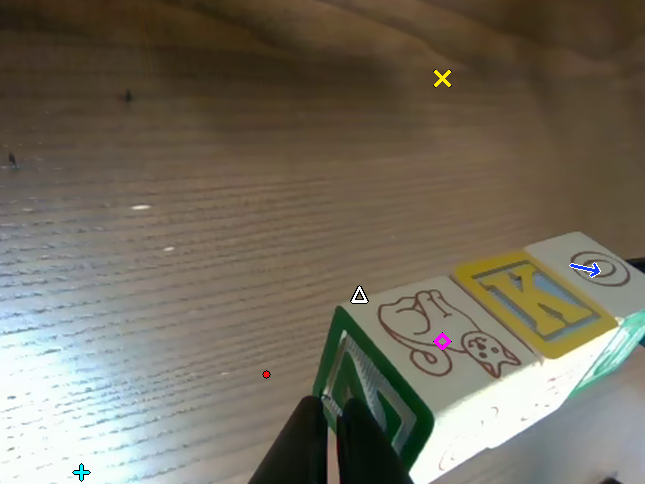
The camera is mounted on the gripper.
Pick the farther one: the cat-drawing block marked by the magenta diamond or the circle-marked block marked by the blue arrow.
the circle-marked block
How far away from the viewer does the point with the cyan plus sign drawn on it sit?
6.8 inches
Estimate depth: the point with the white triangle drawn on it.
9.0 inches
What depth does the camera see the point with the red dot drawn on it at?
8.2 inches
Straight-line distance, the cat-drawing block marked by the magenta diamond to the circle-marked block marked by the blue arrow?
2.2 inches
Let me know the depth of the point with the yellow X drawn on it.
9.0 inches
